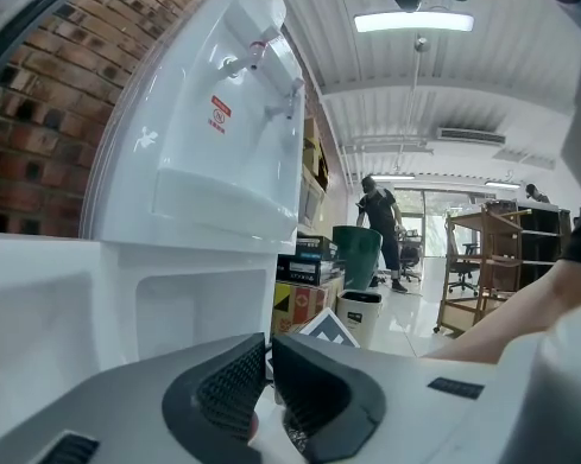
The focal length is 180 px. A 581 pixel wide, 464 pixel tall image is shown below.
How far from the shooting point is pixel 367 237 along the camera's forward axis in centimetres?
164.1

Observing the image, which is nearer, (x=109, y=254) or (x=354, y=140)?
(x=109, y=254)

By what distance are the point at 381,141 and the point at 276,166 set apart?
4112mm

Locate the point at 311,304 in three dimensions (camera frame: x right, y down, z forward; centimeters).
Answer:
(7.3, 23.9, 56.7)

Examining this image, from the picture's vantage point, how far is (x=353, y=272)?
5.631 ft

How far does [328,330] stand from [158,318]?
0.310 meters

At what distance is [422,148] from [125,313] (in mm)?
4633

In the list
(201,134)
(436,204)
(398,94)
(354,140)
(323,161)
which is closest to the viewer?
(201,134)

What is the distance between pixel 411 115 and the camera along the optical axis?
8.630ft

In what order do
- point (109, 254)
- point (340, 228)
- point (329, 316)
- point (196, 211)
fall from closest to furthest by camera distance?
point (109, 254) < point (196, 211) < point (329, 316) < point (340, 228)

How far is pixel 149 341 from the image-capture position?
0.798 feet

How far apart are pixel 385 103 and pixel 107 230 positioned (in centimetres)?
368.4

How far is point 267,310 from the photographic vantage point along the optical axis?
344 millimetres

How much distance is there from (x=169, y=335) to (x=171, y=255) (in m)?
0.271

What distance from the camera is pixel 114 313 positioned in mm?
88

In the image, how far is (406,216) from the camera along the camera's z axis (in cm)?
470.9

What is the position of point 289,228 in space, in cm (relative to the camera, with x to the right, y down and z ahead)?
(-0.2, -0.6, 27.2)

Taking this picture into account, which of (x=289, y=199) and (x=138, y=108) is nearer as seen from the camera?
(x=138, y=108)

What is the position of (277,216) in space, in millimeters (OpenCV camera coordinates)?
(-16, -20, 226)

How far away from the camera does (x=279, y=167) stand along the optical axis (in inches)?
12.45

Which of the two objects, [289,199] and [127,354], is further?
[289,199]

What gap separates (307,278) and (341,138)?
390.9 centimetres

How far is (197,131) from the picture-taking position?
0.159 metres
